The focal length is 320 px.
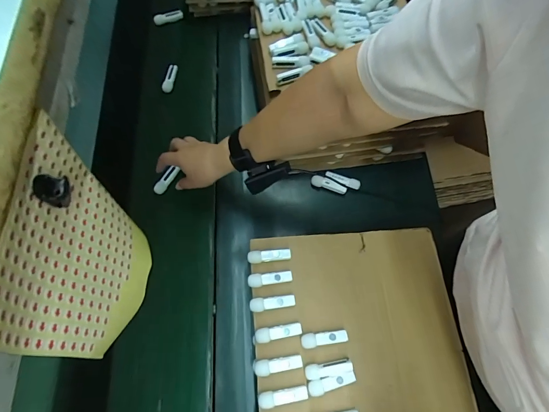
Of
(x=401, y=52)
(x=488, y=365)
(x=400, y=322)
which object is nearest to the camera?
(x=401, y=52)

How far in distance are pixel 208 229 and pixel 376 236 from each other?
0.977 ft

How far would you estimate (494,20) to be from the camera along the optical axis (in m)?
0.185

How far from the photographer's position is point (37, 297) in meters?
0.139

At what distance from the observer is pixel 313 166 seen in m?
0.594

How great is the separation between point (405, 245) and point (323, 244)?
0.445 feet

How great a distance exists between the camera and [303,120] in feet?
1.191

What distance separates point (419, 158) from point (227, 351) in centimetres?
49.1

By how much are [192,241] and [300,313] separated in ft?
0.794

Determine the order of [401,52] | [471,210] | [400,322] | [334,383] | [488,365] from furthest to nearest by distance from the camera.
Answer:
[471,210]
[400,322]
[334,383]
[488,365]
[401,52]

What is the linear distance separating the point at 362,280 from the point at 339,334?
0.092m

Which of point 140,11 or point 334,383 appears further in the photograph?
point 140,11

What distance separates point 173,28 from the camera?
0.764 meters

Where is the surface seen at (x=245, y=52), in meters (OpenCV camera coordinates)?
(-0.064, -0.336, 0.702)

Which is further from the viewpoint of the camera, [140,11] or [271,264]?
[140,11]

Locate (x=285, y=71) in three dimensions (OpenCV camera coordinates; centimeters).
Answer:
(1.9, -22.6, 54.0)

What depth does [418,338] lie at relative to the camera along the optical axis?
0.479m

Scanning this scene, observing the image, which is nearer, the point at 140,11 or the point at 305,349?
the point at 305,349

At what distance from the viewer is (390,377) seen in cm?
45.5

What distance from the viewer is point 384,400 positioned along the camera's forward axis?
443mm

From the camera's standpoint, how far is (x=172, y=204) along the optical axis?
1.908 ft

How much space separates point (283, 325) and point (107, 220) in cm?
32.9

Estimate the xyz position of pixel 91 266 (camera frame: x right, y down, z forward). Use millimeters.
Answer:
(-101, 33, 177)
